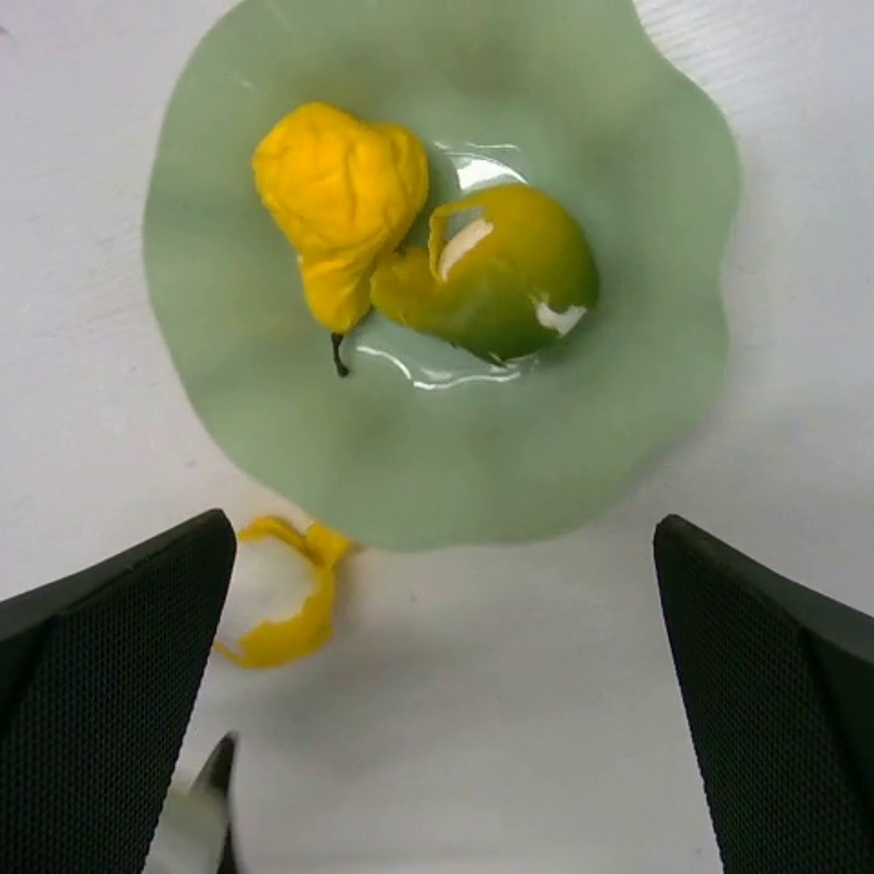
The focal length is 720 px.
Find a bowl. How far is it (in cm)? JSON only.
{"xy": [428, 450], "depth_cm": 31.6}
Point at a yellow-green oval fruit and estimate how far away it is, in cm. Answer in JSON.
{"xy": [501, 290], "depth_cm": 25.6}
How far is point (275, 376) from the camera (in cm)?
31.7
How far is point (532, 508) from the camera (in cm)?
28.8
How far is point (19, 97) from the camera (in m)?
0.352
